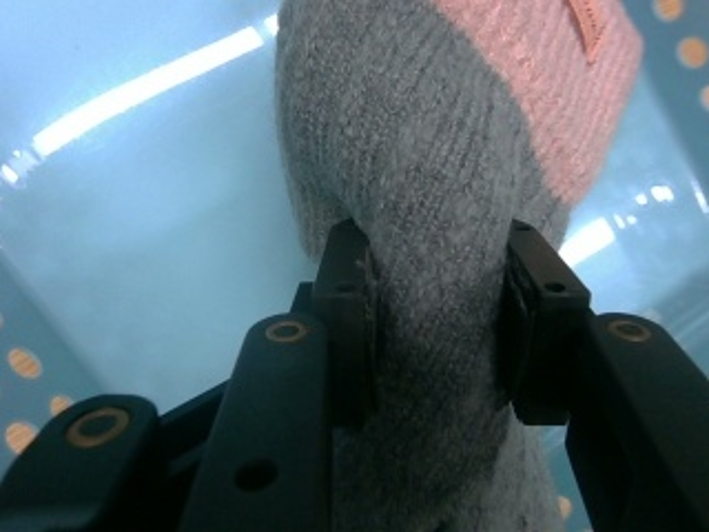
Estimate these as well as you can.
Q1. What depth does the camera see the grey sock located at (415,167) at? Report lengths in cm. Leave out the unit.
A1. 9

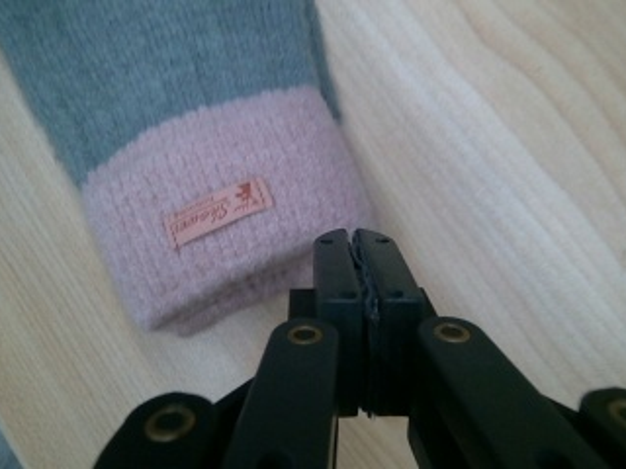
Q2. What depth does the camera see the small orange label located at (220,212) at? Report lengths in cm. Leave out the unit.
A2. 12

